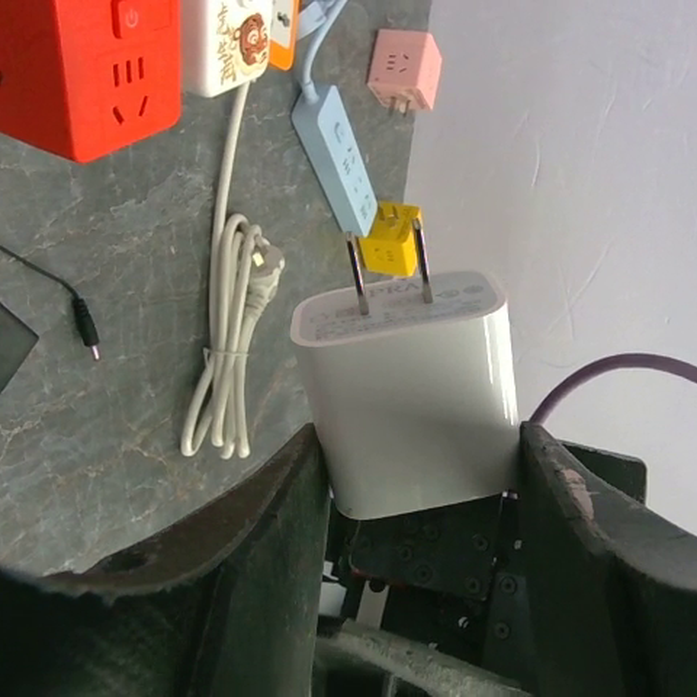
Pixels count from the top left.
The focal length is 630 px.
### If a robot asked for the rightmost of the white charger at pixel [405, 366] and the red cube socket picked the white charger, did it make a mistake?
No.

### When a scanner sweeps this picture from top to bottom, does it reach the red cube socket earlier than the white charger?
Yes.

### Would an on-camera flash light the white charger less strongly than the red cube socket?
No.

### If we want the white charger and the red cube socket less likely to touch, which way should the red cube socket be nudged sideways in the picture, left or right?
Left.

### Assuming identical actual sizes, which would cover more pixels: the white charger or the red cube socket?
The white charger.

